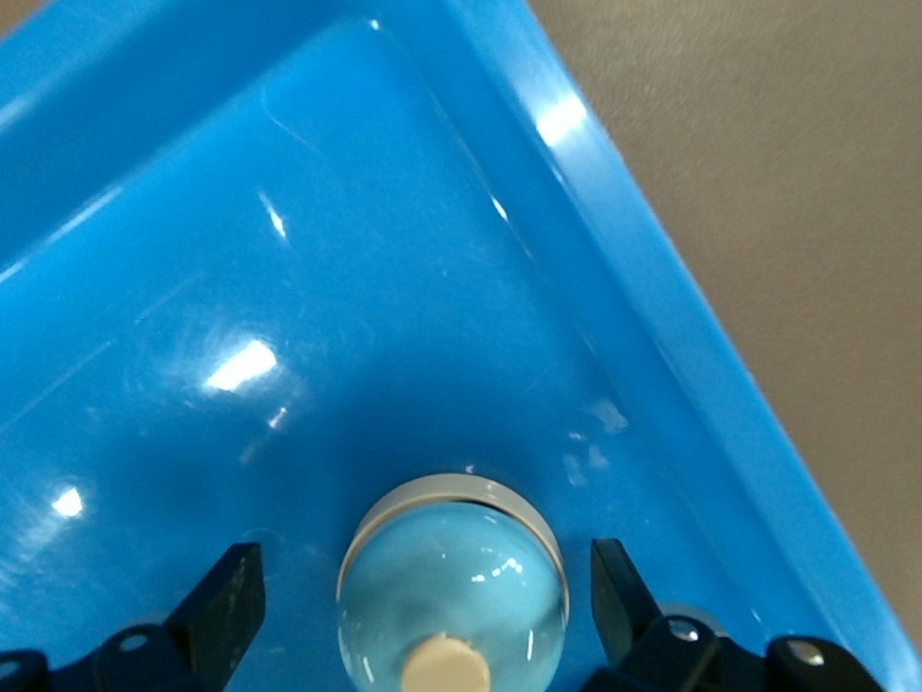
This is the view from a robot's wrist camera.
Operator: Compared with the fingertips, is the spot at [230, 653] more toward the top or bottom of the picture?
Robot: bottom
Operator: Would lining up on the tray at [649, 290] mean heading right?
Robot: yes
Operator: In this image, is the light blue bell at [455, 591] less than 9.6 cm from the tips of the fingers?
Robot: yes
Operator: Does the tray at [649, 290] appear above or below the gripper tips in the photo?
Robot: above
